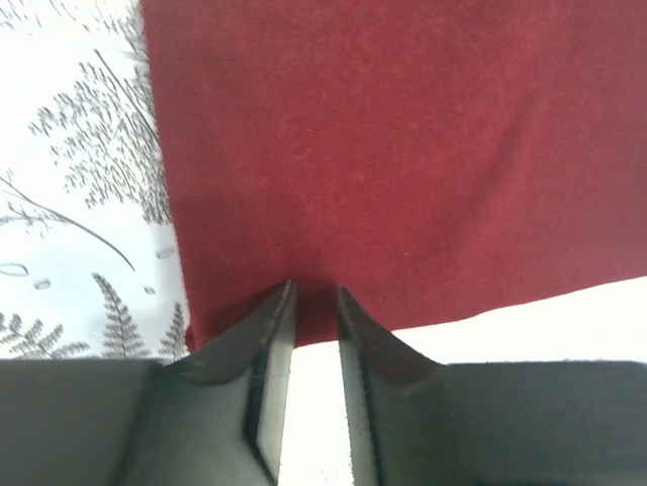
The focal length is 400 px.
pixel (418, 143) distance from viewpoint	15.2 cm
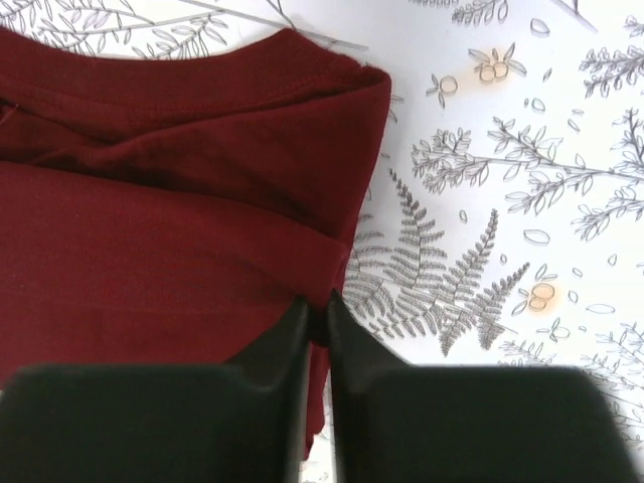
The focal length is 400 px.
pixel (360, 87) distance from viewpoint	13.6 cm
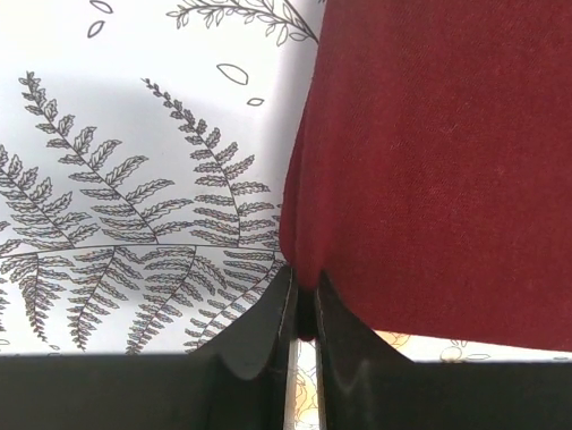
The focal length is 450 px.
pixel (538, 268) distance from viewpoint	15.6 cm
